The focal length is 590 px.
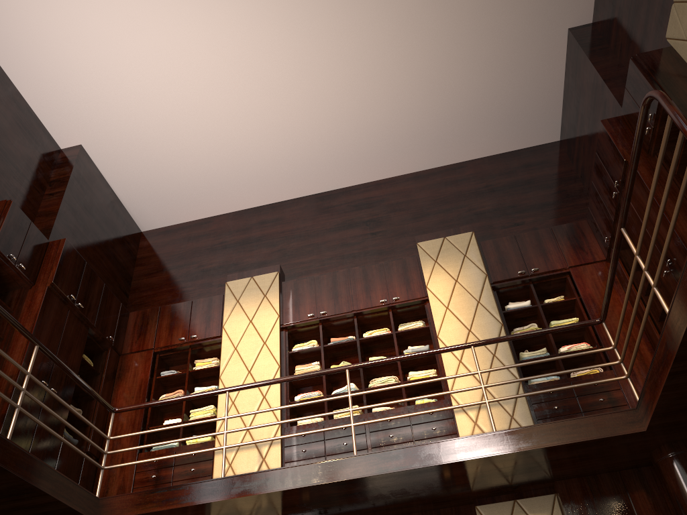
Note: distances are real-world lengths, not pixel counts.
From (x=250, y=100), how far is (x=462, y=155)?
2.65 metres

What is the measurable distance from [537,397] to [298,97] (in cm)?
394

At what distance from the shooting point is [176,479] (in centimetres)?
515

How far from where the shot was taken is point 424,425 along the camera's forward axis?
16.4ft

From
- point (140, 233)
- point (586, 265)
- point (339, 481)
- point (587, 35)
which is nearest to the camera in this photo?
point (339, 481)

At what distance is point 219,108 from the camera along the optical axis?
6.56 meters

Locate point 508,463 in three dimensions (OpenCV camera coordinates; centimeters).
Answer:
(111, 139, 402)

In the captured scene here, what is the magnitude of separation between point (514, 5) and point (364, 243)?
2931 millimetres

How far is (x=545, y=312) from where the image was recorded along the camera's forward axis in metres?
5.68

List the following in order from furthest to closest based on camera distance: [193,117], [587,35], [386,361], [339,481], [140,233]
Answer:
[140,233], [193,117], [587,35], [386,361], [339,481]

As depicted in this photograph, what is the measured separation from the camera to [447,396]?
516cm

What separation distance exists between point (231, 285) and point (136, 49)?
8.45 feet

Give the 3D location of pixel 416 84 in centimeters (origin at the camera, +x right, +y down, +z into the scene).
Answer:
(81, -190, 653)

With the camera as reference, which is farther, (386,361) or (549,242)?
(549,242)

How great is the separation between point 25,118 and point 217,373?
3.34 metres

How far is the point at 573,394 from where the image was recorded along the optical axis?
488 cm

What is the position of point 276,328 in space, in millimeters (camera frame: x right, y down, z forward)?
(-668, 708, 5897)

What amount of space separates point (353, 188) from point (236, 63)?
2.16m

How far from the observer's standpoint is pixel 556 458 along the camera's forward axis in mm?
4023

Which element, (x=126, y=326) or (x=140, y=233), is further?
(x=140, y=233)

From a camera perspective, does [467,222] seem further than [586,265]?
Yes

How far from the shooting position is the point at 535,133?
717cm

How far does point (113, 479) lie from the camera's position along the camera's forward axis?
5.27 m
